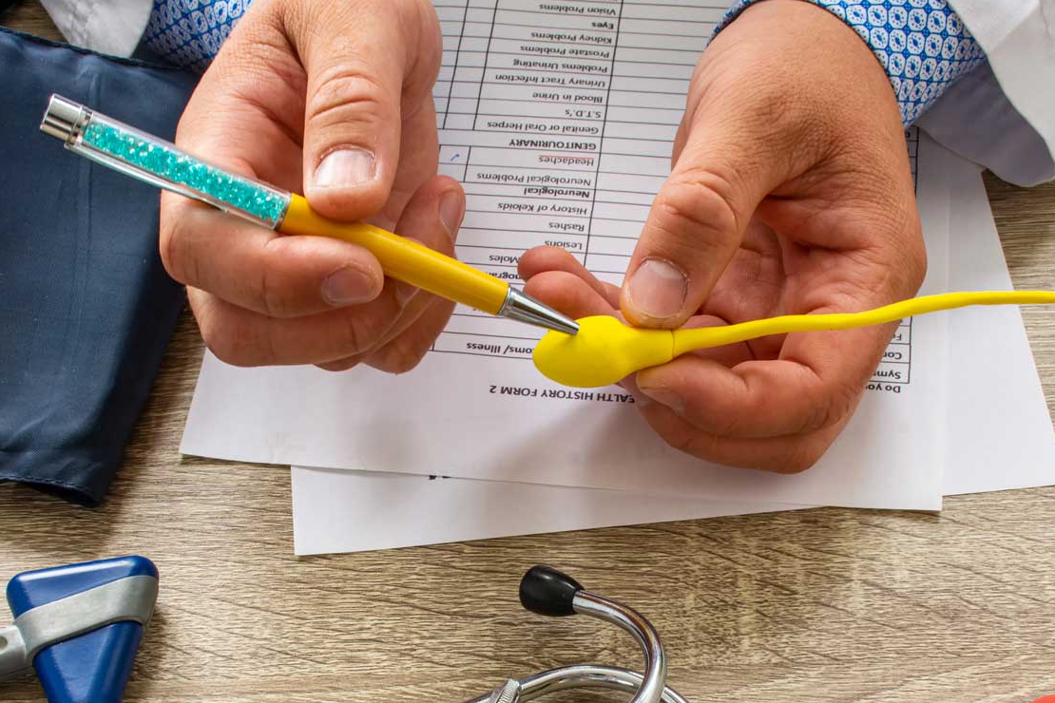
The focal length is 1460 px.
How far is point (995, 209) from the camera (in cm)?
43.4
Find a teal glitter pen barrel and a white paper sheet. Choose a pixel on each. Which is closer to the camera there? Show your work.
Teal glitter pen barrel: pixel (285, 212), depth ≈ 35.6 cm
White paper sheet: pixel (505, 507), depth ≈ 39.5 cm
Comparison: 35.6 < 39.5
Answer: teal glitter pen barrel
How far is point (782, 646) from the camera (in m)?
0.368
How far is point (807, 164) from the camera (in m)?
0.398
